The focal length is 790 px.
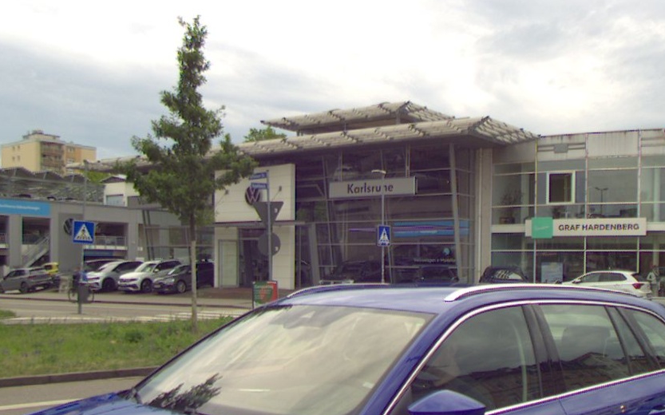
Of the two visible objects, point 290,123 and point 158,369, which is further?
point 290,123

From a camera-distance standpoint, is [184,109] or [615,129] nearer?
[184,109]

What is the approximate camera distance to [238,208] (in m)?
42.1

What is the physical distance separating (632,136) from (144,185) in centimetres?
2477

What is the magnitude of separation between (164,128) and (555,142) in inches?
931

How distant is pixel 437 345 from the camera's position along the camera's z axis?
347cm

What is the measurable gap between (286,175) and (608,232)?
50.3ft

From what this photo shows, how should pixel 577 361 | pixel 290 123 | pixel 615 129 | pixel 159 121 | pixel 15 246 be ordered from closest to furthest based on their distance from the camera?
pixel 577 361
pixel 159 121
pixel 615 129
pixel 290 123
pixel 15 246

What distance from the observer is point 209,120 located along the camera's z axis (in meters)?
16.8

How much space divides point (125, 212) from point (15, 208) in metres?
12.4

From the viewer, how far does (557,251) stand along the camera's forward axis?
41464 millimetres

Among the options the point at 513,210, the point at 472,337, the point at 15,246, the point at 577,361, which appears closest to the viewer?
the point at 472,337

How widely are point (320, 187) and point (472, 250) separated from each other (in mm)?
8255

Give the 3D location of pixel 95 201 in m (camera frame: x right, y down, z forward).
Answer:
(-23.39, -0.56, 77.58)

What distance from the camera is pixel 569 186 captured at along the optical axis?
39.8 meters

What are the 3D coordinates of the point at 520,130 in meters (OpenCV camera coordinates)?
(8.12, -3.16, 35.03)

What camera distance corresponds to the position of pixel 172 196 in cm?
1708

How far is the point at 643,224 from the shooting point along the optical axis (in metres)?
34.0

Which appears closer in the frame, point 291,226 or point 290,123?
point 291,226

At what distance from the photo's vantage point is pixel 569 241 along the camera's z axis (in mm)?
39568

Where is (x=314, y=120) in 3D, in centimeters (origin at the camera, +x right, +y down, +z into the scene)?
(-115, -510, 4948)

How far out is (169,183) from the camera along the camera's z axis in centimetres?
1630

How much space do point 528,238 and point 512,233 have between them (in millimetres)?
1389
